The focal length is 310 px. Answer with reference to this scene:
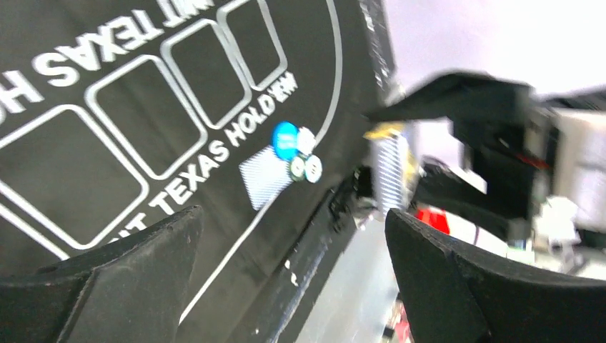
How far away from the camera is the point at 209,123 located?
31.9 cm

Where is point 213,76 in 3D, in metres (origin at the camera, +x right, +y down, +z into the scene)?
(-0.087, -0.101, 0.318)

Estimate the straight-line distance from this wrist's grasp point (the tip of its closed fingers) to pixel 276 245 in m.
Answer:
0.288

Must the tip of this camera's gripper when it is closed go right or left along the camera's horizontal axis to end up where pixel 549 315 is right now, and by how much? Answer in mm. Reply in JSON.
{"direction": "right", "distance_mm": 46}

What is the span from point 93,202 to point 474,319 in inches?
10.32

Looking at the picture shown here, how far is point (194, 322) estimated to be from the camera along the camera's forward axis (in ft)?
1.074

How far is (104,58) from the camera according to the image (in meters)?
0.237

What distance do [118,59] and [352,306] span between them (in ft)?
1.970

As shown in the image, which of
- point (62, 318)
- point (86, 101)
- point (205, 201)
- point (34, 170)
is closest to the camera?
point (62, 318)

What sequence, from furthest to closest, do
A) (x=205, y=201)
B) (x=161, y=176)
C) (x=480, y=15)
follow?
(x=480, y=15) → (x=205, y=201) → (x=161, y=176)

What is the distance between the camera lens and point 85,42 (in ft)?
0.739

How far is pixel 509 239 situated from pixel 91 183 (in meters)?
0.314

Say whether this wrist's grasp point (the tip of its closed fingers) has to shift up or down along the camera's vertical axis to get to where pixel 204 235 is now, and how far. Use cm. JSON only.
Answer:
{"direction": "down", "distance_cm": 4.7}

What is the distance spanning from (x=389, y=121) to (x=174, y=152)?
0.196m

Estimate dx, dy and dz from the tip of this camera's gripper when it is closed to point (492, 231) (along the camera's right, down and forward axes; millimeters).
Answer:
(148, 25, 80)

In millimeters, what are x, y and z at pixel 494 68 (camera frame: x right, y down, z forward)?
(401, -214, 620)

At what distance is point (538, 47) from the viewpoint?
1.851 feet

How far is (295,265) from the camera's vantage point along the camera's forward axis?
1.547ft

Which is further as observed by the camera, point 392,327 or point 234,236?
point 392,327

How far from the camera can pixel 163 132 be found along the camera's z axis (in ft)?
0.920

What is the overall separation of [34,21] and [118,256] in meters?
0.212

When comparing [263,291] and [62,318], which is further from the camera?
[263,291]

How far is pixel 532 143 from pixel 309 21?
337 mm

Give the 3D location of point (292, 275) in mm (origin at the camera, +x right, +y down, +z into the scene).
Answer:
(-7, 153, 466)

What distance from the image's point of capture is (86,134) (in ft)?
0.759

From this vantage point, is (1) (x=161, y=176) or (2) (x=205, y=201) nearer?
(1) (x=161, y=176)

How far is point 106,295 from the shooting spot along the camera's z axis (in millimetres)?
74
